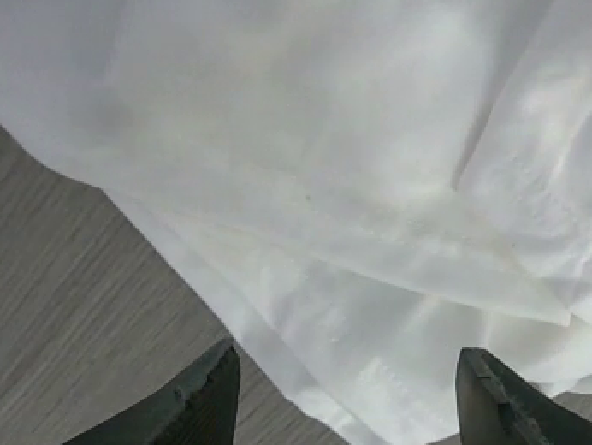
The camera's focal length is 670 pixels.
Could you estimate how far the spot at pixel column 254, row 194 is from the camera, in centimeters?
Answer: 19.3 centimeters.
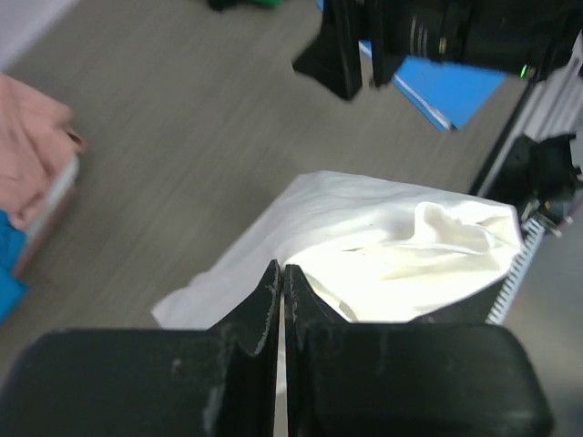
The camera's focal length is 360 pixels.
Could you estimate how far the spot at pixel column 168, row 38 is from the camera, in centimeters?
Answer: 57.1 centimeters.
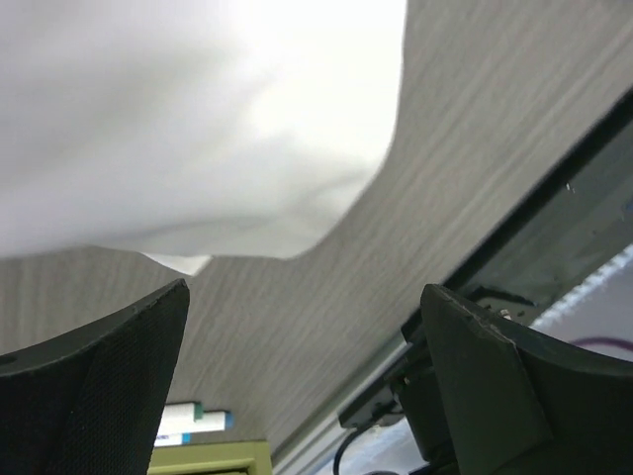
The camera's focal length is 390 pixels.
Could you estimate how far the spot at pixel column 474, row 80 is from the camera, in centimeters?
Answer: 16.0 centimeters.
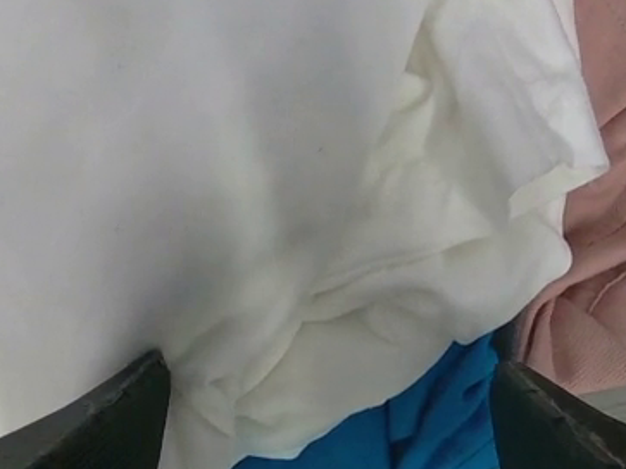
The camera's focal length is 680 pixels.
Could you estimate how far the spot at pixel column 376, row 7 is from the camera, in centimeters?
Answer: 13.9 centimeters.
